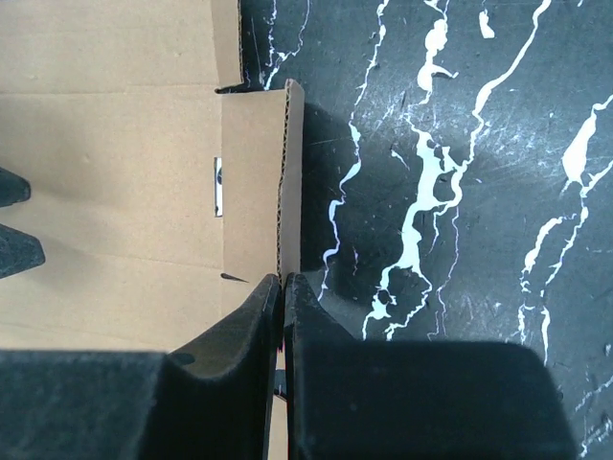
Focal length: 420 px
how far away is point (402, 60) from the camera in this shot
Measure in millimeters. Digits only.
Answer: 181
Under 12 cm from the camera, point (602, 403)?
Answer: No.
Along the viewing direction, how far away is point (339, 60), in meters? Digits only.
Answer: 0.187
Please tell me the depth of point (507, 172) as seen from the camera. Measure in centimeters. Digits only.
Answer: 17.8
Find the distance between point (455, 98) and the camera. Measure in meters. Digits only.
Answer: 0.178
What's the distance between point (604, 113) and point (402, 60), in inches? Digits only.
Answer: 3.3
